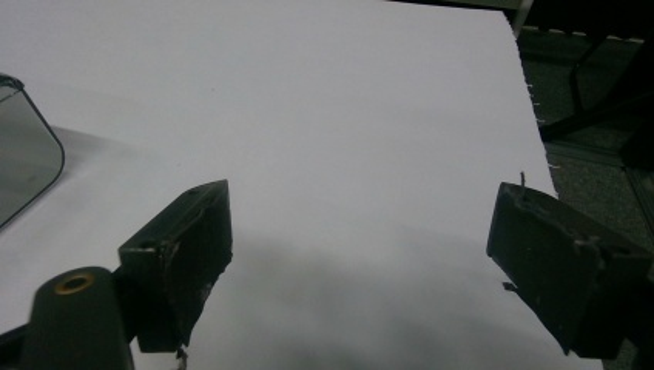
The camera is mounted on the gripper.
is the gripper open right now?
Yes, it's open.
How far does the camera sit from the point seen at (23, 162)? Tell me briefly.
About 148 mm.
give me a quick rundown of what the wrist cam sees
Two dark, worn-looking gripper fingers are open over a plain white surface. A flat greyish object with a dark rim and rounded corners is cut off at the left edge. Past the white surface on the right, there's a darker area that looks like the floor.
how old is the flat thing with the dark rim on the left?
Can't tell its age from a photo.
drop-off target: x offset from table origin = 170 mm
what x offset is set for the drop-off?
The drop-off x offset is 170 mm.
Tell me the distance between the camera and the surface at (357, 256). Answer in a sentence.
I'd estimate 142 mm.
